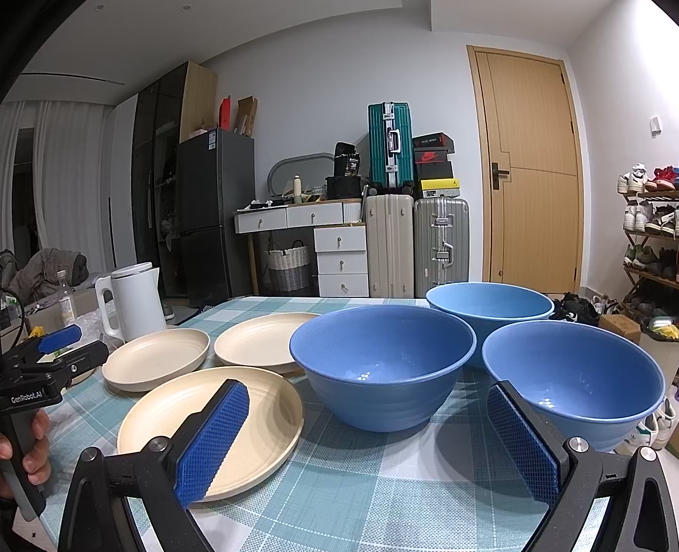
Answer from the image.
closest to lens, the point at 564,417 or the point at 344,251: the point at 564,417
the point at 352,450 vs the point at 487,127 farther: the point at 487,127
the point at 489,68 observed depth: 197 cm
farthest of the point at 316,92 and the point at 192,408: the point at 316,92
